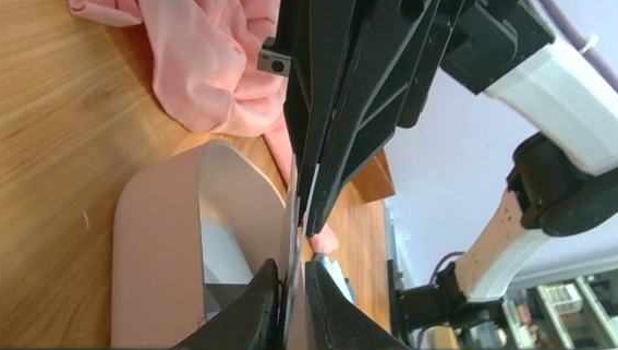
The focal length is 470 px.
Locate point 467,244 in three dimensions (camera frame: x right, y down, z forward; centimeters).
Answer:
(34.7, 15.4, 103.4)

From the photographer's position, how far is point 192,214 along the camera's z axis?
0.161 m

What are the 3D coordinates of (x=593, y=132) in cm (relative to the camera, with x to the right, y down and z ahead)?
(22.2, -3.3, 37.3)

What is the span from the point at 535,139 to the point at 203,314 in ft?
1.402

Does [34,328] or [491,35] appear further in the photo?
[491,35]

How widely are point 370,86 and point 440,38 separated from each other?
5.3 cm

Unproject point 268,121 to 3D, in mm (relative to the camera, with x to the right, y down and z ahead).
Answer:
(-28, -37, 332)

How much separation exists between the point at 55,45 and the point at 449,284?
0.622 m

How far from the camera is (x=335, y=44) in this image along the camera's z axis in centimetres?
15.9

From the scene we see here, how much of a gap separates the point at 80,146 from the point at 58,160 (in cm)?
1.5

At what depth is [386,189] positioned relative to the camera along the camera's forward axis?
72.1cm

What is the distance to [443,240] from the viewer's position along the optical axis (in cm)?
103.7

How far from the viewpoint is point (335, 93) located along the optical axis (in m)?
0.160

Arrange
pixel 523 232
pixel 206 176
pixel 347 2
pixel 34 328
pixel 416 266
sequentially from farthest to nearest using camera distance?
pixel 416 266, pixel 523 232, pixel 206 176, pixel 347 2, pixel 34 328

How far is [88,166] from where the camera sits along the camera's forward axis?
181 mm

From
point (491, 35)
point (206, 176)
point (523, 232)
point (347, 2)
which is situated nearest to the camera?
point (347, 2)

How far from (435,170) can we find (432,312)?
351 mm

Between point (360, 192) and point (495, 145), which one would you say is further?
point (495, 145)

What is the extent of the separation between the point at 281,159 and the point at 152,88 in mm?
162

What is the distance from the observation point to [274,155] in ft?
1.286

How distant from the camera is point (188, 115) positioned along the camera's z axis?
25.6 centimetres

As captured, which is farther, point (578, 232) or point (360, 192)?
point (360, 192)

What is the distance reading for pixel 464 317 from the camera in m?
0.667
